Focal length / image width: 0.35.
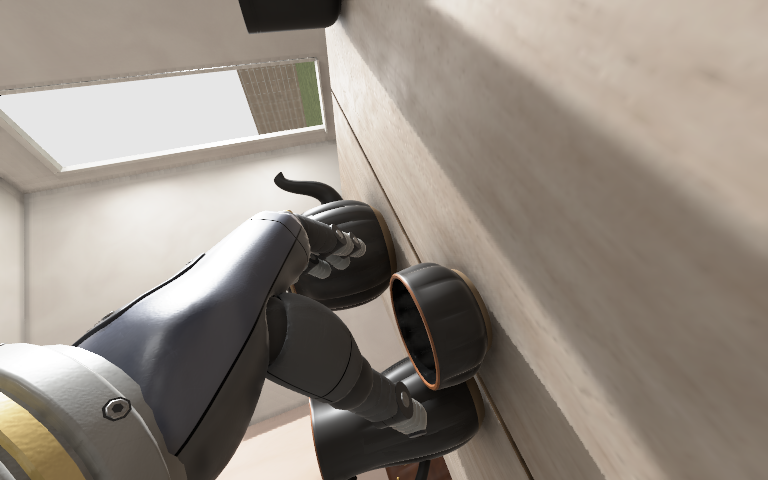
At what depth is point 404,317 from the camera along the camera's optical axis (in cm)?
26.9

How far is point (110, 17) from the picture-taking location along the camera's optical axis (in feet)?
5.19

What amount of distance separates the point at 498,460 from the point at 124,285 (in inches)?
102.88

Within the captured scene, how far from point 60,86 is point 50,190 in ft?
2.90

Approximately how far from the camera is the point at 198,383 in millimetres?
63

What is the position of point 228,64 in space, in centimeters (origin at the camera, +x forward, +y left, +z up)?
(193.5, 104.1, 117.4)

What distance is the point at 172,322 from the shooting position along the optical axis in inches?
2.64

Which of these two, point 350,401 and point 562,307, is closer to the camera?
point 350,401

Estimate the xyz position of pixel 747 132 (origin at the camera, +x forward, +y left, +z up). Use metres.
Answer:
(0.069, -0.087, 0.026)

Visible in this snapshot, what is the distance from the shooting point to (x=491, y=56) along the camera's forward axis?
0.14m

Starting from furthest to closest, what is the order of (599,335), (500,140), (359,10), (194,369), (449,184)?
(359,10), (449,184), (500,140), (599,335), (194,369)

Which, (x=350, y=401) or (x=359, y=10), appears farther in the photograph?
(x=359, y=10)

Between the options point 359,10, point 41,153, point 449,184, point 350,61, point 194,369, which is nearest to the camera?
point 194,369

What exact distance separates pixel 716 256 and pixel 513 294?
96 millimetres

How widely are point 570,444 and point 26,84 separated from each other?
2827mm

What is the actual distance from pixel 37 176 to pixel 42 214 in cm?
26.9

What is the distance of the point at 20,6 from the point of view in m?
1.45

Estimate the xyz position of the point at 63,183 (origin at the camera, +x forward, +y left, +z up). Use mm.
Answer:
(2144, 2376, 419)

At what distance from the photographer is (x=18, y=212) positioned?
6.656 feet

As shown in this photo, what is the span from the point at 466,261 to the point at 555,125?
0.12 meters

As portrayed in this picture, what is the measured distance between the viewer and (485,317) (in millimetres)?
202

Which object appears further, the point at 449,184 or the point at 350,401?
the point at 449,184

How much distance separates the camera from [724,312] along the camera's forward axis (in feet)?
0.27
